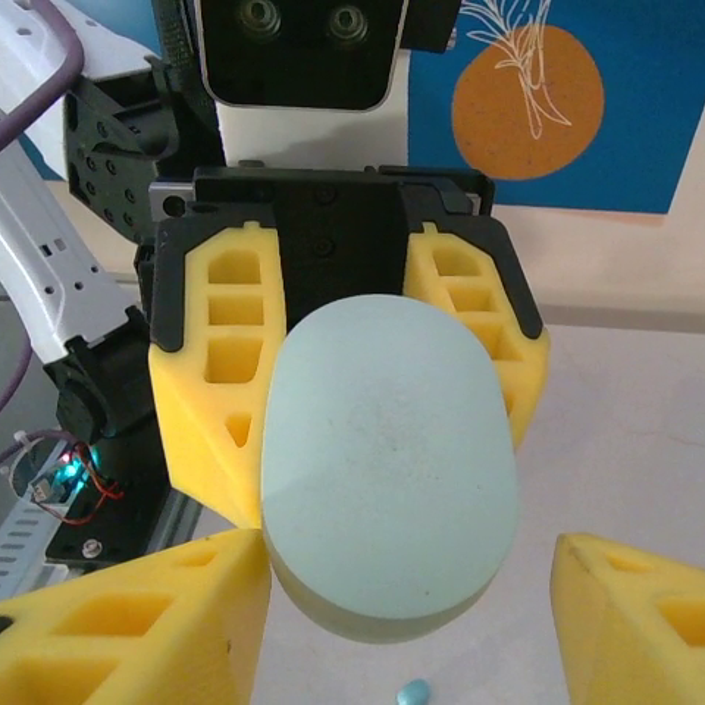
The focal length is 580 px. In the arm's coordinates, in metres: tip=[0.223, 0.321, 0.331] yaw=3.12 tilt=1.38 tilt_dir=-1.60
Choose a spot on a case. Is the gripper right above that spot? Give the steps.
Case: pixel (385, 470)
Going straight down, the gripper lands at: (412, 559)
Gap right in the picture ≈ -0.005 m
Gap up in the picture ≈ 0.003 m
Picture right, in the arm's axes = (cos(yaw), sin(yaw)) = (cos(3.12), sin(3.12)) = (-1.000, 0.022)
Picture up, in the arm's axes = (-sin(yaw), cos(yaw)) = (-0.022, -1.000)
Move = gap right × picture right + gap up × picture up = -0.005 × (-1.000, 0.022) + 0.003 × (-0.022, -1.000) = (0.005, -0.003) m
New position = tip + move = (0.223, 0.321) + (0.005, -0.003) = (0.228, 0.318) m
Length of the move = √(0.005² + (-0.003)²) = 0.006 m
Lined up (within 0.02 m)? 0.006 < 0.02, so yes
